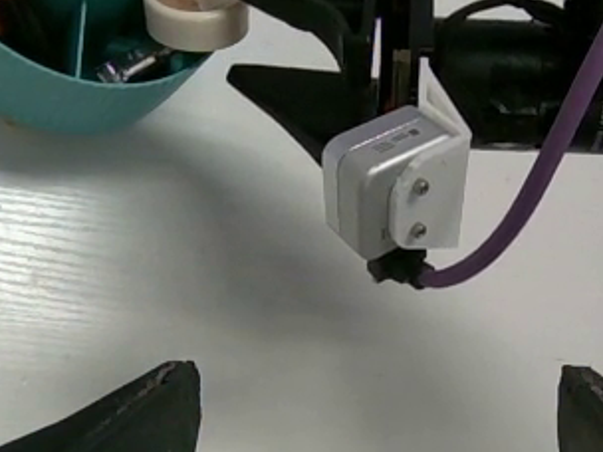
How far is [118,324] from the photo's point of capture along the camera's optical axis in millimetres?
439

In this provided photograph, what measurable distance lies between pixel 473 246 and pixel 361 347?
5.11 inches

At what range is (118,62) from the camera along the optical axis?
380mm

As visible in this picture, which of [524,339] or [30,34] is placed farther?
[524,339]

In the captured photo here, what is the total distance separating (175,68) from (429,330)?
254mm

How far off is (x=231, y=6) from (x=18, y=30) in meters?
0.093

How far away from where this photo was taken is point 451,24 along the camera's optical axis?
0.324m

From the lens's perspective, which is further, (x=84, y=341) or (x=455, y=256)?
(x=455, y=256)

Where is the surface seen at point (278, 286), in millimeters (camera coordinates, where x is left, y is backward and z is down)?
(13, -491, 38)

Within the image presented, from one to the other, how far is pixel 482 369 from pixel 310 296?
0.149 metres

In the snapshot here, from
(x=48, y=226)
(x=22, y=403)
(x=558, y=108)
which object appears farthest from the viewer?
(x=48, y=226)

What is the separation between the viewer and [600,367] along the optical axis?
24.09 inches

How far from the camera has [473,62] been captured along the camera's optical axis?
31.6 cm

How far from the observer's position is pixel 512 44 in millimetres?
315

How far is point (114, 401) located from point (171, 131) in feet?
1.224

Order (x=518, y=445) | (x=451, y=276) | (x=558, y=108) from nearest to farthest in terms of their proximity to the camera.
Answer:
1. (x=451, y=276)
2. (x=558, y=108)
3. (x=518, y=445)

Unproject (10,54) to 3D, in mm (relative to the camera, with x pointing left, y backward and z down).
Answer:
(122, -353, -72)

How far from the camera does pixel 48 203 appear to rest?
1.439 ft

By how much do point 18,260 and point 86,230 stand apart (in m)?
0.039

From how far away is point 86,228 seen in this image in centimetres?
44.5

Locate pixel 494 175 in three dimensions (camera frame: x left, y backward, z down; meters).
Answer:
(-0.152, -0.605, -0.040)

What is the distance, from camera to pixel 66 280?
0.433m

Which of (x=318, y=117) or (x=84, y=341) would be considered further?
(x=84, y=341)
